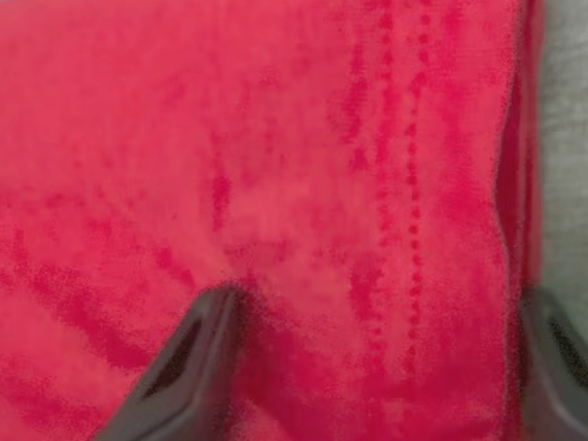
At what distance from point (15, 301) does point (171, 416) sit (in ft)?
0.196

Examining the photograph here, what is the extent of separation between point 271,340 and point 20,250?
53 millimetres

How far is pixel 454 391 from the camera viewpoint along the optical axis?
0.092m

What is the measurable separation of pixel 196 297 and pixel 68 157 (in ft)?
0.119

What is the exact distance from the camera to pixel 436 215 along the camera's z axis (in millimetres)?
91

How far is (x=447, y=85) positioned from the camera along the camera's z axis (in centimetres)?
9.0

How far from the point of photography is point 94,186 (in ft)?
0.386

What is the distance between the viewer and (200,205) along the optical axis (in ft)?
0.355

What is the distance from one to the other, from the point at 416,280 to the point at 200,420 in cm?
3.4

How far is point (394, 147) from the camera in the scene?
0.094 meters

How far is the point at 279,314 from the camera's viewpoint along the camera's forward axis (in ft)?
0.339

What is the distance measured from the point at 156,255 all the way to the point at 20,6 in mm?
50

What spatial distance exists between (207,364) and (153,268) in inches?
1.22

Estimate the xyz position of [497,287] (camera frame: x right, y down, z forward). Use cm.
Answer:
(2.7, 0.9, 8.9)

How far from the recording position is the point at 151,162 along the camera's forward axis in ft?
0.366

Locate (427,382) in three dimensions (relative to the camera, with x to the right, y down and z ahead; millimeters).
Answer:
(19, 23, 94)

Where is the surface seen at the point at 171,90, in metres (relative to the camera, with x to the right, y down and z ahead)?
(-0.019, -0.020, 0.110)

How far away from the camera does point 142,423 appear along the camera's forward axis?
8.0cm
